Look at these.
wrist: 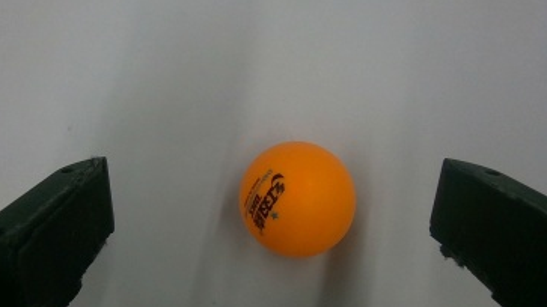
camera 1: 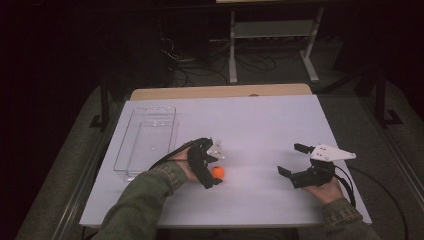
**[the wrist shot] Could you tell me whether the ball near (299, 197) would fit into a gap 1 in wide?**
No

